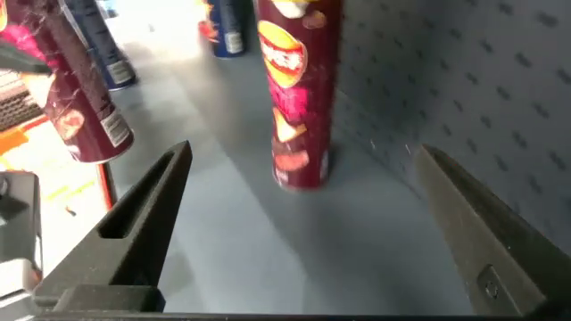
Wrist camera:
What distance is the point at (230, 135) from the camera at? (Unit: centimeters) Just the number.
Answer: 39.9
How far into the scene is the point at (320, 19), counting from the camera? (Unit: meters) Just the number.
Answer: 0.204
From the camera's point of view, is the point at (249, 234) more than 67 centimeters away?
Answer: no
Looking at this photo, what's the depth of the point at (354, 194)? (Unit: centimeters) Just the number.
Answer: 32.7
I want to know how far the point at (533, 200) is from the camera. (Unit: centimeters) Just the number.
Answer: 21.5
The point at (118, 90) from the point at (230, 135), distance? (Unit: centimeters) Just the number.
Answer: 26.7
